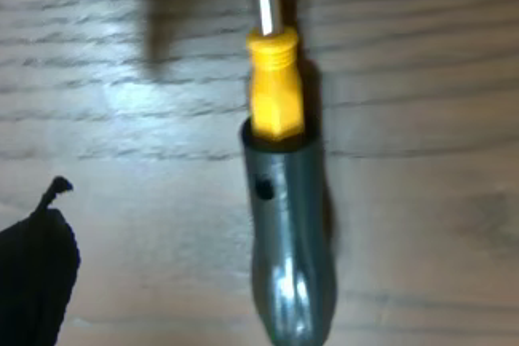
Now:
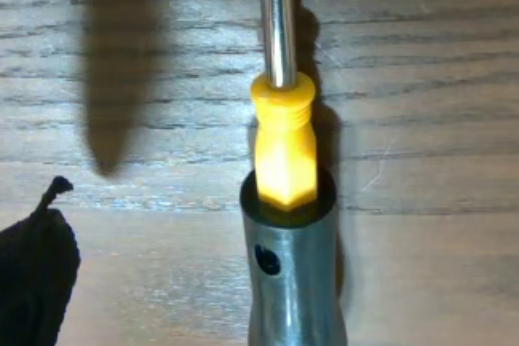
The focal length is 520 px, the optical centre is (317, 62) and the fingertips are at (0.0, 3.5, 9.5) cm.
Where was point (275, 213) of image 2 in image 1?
[269, 141]
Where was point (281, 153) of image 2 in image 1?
[271, 89]
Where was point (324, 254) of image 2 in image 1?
[312, 183]
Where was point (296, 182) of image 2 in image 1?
[285, 114]
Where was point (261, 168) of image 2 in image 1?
[255, 104]
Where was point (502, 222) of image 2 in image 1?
[463, 162]
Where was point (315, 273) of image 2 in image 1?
[304, 199]
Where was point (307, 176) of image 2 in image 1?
[294, 109]
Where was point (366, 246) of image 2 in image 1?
[349, 190]
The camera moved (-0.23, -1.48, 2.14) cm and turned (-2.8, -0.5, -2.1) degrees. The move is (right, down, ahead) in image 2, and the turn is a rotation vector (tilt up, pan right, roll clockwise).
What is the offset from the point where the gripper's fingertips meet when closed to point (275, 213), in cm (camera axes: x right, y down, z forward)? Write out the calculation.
Same point in image 1: (269, 141)
Lens distortion: small
Corrected for the turn = (269, 141) rotated by (2.8, 0.5, 2.1) degrees = (271, 113)
Parallax in y = 113 − 213 = -100 px
Pixels from centre = 113 − 62 = 51 px
Depth = (focal length × move down − pixels from centre × move ahead) ÷ parallax = (520 × (-1.48) − 51 × 2.14) ÷ (-100) = (-769.6 − 109.14) ÷ (-100) = -878.74 ÷ (-100) = 8.8 cm
Right of the camera = (x − centre x) × depth ÷ focal length = (275 − 317) × 8.8 ÷ 520 = -0.7 cm
Down from the camera = (y − centre y) × depth ÷ focal length = (213 − 62) × 8.8 ÷ 520 = 2.6 cm
Offset = (right, down, depth) − fingertips = (-0.7, 2.6, 8.8) − (0.0, 3.5, 9.5) = (-0.7, -0.9, -0.7) cm
Between the fingers? maybe
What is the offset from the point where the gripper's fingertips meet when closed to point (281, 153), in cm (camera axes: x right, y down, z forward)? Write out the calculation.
Same point in image 1: (271, 89)
Lens distortion: small
Corrected for the turn = (271, 89) rotated by (2.8, 0.5, 2.1) degrees = (275, 62)
Parallax in y = 62 − 153 = -91 px
Pixels from centre = 62 − 62 = 0 px
Depth = (focal length × move down − pixels from centre × move ahead) ÷ parallax = (520 × (-1.48) − 0 × 2.14) ÷ (-91) = (-769.6 − 0) ÷ (-91) = -769.6 ÷ (-91) = 8.5 cm
Right of the camera = (x − centre x) × depth ÷ focal length = (281 − 317) × 8.5 ÷ 520 = -0.6 cm
Down from the camera = (y − centre y) × depth ÷ focal length = (153 − 62) × 8.5 ÷ 520 = 1.5 cm
Offset = (right, down, depth) − fingertips = (-0.6, 1.5, 8.5) − (0.0, 3.5, 9.5) = (-0.6, -2.0, -1.0) cm
Between the fingers? no
